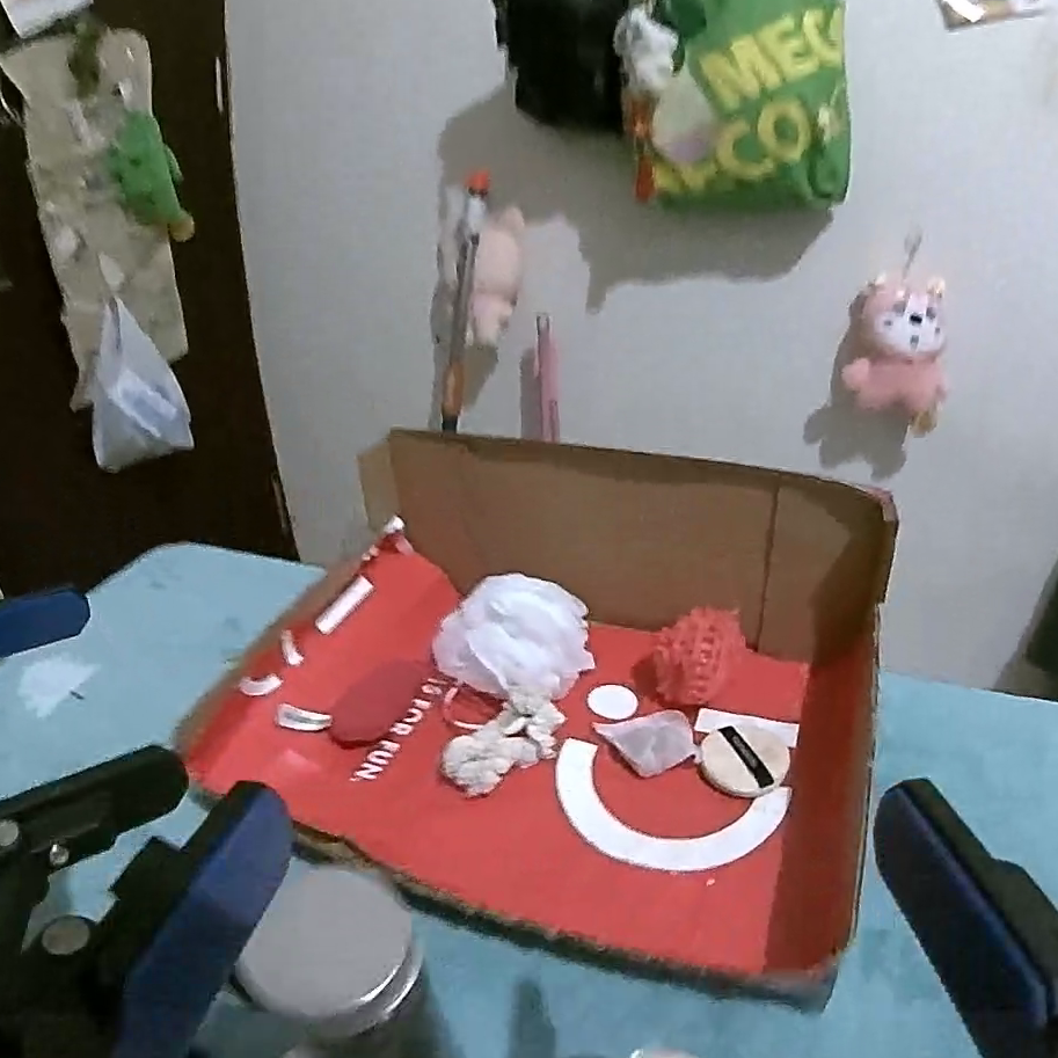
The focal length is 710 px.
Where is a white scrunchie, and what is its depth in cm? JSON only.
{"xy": [493, 748], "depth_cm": 38.5}
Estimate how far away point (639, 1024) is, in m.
0.28
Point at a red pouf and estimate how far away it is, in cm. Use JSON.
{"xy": [695, 655], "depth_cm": 41.3}
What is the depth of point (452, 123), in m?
1.11
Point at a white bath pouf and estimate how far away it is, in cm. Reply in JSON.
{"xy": [516, 643], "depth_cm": 42.6}
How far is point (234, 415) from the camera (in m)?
1.51
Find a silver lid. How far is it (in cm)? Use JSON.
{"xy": [348, 985], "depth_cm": 17.4}
